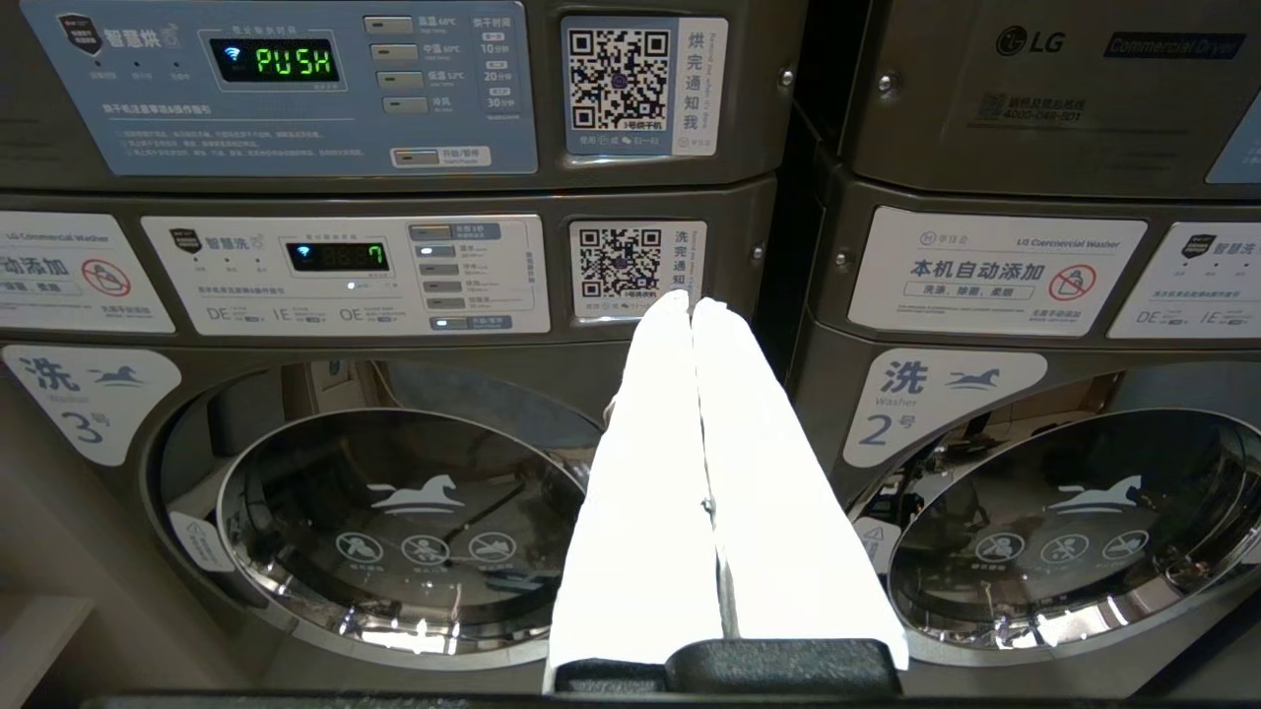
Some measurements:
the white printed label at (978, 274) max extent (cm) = 19.1
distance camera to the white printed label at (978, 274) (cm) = 49.3
